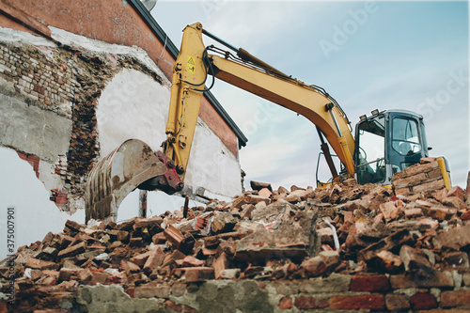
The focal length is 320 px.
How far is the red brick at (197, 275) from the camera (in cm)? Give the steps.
Edges: (184, 275), (214, 273)
Actual size: about 23.4 cm
Apparent size = sqrt((214 - 184)^2 + (275 - 273)^2) = 30 px
Distance from the camera = focal length * actual size / apparent size = 320 * 23.4 / 30 = 249.6 cm
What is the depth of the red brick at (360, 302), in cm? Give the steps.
Edges: (328, 302), (384, 301)
Actual size: about 37.0 cm
Apparent size = sqrt((384 - 328)^2 + (302 - 301)^2) = 56 px
Distance from the camera = focal length * actual size / apparent size = 320 * 37.0 / 56 = 211.4 cm
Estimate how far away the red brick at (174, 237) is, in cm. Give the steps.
Edges: (164, 228), (181, 241)
Actual size: about 21.1 cm
Apparent size = sqrt((181 - 164)^2 + (241 - 228)^2) = 21 px
Distance from the camera = focal length * actual size / apparent size = 320 * 21.1 / 21 = 321.5 cm
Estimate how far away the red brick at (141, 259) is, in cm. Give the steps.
Edges: (129, 260), (150, 252)
Actual size: about 21.6 cm
Apparent size = sqrt((150 - 129)^2 + (260 - 252)^2) = 22 px
Distance from the camera = focal length * actual size / apparent size = 320 * 21.6 / 22 = 314.2 cm
